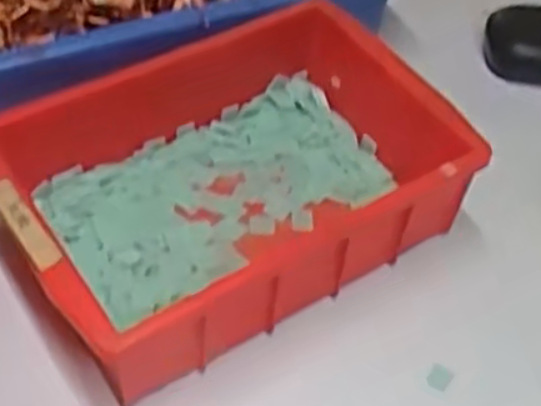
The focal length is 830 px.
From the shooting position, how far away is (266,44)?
1.382 ft

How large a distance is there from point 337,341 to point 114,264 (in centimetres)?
10.9

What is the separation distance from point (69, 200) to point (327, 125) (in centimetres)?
13.9

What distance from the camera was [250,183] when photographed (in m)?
0.424

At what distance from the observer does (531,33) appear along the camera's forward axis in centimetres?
49.8

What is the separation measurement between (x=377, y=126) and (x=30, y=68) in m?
0.176

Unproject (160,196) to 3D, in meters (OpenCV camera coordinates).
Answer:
(-0.054, -0.003, 0.408)

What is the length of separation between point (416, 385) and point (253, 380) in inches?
3.00

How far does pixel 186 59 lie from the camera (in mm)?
397

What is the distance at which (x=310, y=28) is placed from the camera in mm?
427

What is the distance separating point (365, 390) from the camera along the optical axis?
383 mm

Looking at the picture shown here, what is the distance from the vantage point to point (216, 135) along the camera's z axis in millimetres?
435

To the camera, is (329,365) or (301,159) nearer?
(329,365)

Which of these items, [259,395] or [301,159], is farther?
[301,159]

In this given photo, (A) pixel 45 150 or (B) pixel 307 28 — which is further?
(B) pixel 307 28

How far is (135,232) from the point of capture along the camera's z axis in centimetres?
39.0

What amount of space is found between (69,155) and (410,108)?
16.8 centimetres

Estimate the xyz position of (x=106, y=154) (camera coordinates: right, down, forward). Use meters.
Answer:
(-0.081, -0.024, 0.408)

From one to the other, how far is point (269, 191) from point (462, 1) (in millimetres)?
240

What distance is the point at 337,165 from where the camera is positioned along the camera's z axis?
17.07 inches

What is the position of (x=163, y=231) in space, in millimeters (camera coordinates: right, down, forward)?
(-51, 14, 396)
